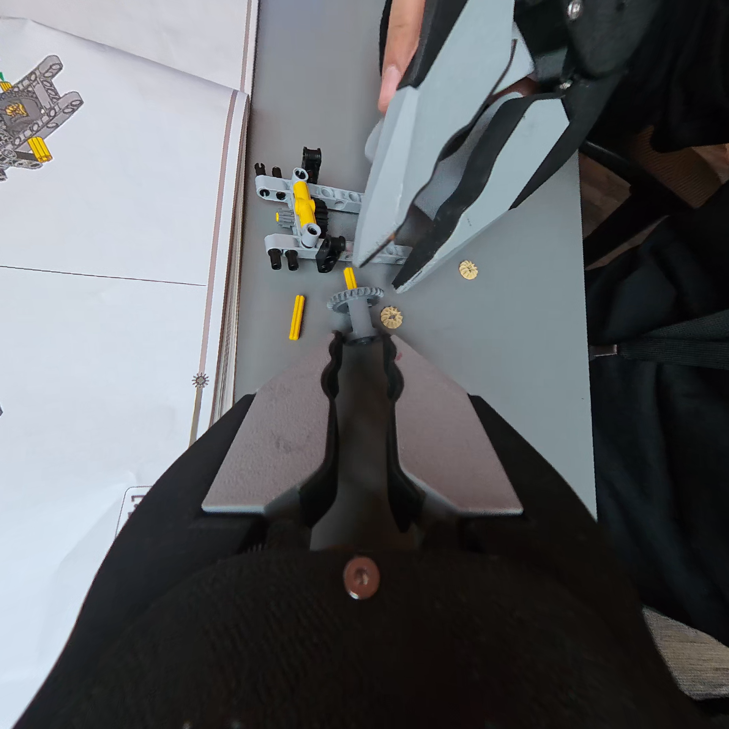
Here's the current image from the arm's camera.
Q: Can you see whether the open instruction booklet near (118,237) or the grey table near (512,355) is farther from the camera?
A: the grey table
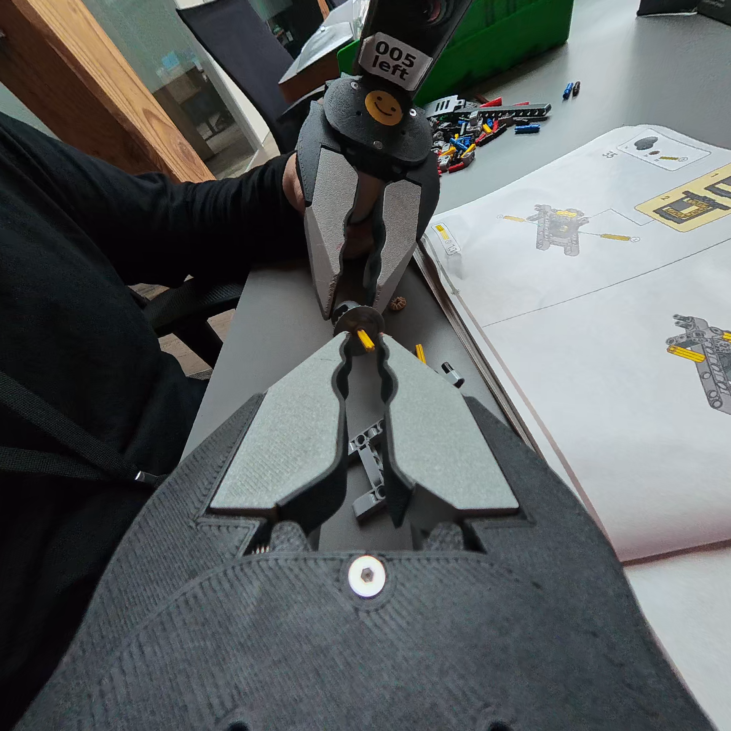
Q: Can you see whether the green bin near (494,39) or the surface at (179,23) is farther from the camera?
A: the surface at (179,23)
